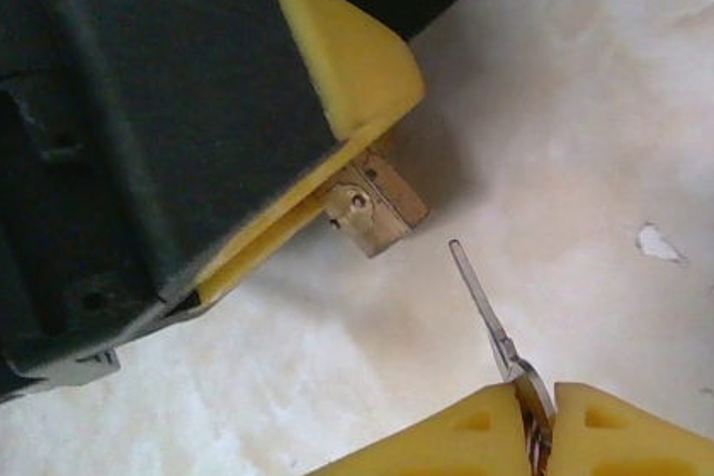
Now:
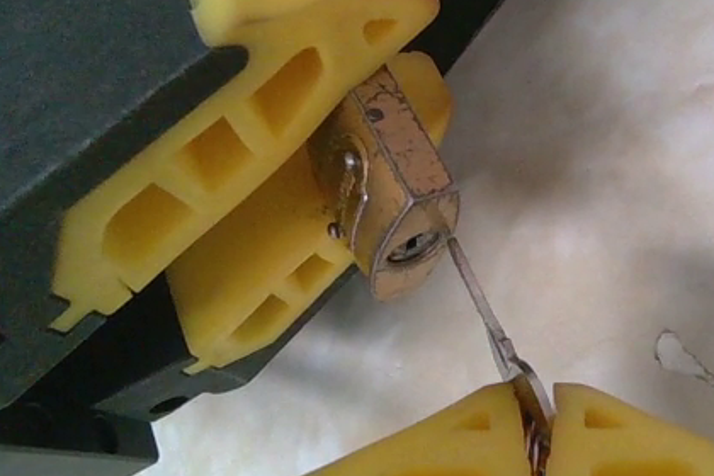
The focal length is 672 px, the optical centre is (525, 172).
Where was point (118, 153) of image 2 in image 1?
moved
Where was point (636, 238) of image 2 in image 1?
[623, 147]
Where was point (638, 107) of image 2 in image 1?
[628, 32]
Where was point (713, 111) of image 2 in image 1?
[695, 38]
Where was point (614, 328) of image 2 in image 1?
[601, 222]
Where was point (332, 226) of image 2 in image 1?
moved
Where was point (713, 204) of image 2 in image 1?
[691, 118]
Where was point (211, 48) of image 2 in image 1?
moved
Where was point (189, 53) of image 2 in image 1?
moved
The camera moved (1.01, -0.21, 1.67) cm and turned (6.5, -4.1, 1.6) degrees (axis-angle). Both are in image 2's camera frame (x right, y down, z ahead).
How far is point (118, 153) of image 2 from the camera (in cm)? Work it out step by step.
In image 1: it moved, so can't triangulate
Estimated depth ≈ 6.9 cm
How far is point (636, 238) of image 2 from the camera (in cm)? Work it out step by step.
In image 1: (623, 147)
Lens distortion: small
Corrected for the turn = (623, 147) rotated by (-6.5, 4.1, -1.6) degrees = (673, 220)
Disparity in x = 673 − 636 = 37 px
Pixels from centre = 673 − 525 = 148 px
Depth = (focal length × move right − pixels from centre × move ahead) ÷ disparity = (672 × 1.01 − 148 × 1.67) ÷ 37 = (678.72 − 247.16) ÷ 37 = 431.56 ÷ 37 = 11.7 cm
